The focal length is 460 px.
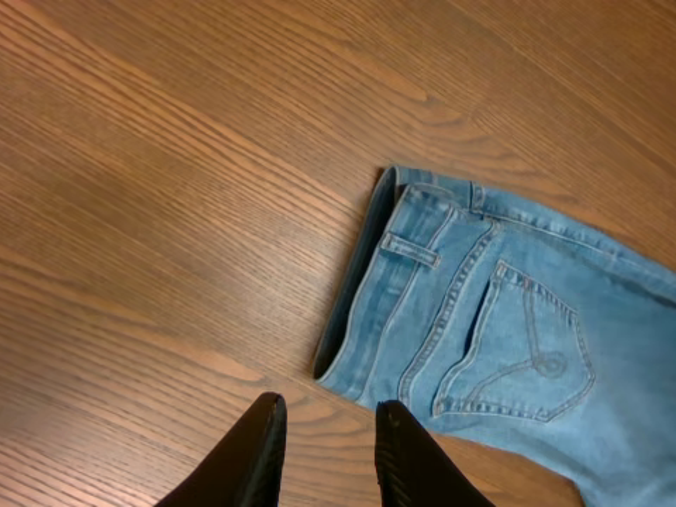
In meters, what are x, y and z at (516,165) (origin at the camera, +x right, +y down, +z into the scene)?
(0.169, -0.084, 0.435)

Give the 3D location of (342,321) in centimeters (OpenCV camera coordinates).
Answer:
(0.4, 5.8, 38.9)

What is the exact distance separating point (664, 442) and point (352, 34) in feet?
1.686

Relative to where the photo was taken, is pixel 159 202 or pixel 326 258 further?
pixel 326 258

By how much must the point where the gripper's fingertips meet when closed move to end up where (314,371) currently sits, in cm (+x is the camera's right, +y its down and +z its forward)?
(-1.8, 6.4, 28.8)

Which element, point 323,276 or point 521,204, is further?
point 521,204

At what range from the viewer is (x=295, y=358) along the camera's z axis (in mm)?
379

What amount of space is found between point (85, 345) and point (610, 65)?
55.0 centimetres

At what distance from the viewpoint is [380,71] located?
0.402 meters

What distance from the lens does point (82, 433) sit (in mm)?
338

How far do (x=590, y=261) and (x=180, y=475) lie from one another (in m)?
0.422

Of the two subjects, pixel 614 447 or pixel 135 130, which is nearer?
pixel 135 130

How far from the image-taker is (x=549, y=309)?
44.2cm

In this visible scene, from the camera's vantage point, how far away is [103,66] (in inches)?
13.58

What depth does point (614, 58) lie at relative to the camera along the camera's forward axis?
0.466 meters

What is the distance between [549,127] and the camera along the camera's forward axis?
1.461 feet

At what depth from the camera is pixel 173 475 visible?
0.354 m

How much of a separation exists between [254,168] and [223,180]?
1.06 inches

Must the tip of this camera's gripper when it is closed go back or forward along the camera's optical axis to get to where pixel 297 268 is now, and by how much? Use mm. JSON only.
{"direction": "forward", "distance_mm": 285}

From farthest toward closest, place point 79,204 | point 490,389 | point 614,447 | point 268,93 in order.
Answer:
point 614,447, point 490,389, point 268,93, point 79,204

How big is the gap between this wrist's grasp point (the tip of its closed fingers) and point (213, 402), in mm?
297

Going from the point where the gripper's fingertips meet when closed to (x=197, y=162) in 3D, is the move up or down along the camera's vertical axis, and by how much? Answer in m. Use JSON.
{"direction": "up", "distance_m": 0.106}

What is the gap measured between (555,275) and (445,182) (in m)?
0.145

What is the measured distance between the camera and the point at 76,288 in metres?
0.338

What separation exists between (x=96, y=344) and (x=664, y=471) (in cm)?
56.2

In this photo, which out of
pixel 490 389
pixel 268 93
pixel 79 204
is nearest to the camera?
pixel 79 204

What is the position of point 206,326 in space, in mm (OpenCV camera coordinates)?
(-104, 57, 362)
